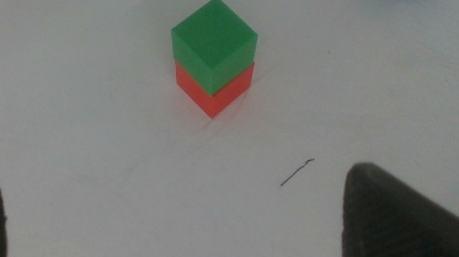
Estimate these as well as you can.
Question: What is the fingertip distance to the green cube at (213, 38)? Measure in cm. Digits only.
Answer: 31.5

